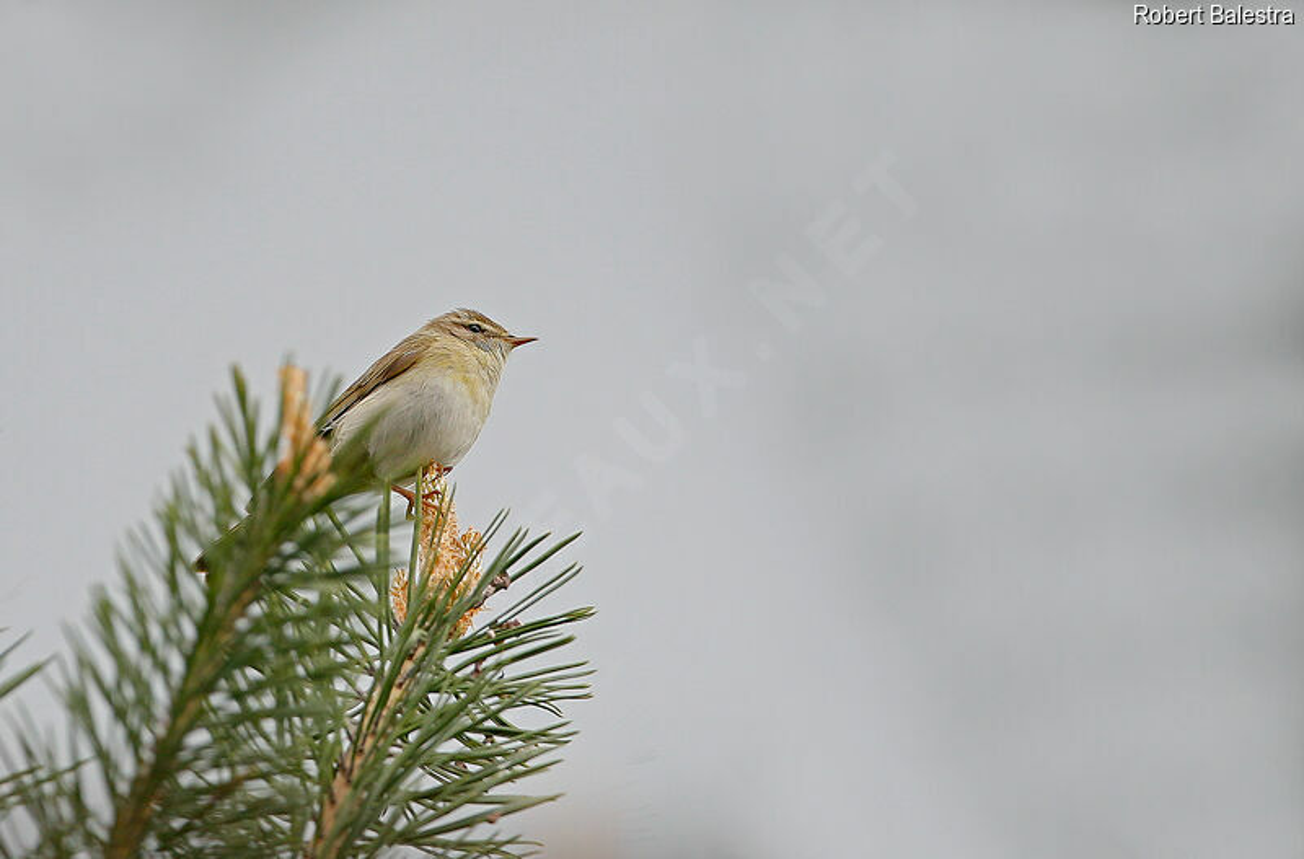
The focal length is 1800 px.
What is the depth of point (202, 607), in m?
0.246
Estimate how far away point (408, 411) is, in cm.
46.5
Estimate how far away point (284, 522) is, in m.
0.247
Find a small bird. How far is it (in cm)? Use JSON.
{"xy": [419, 401], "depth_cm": 46.7}
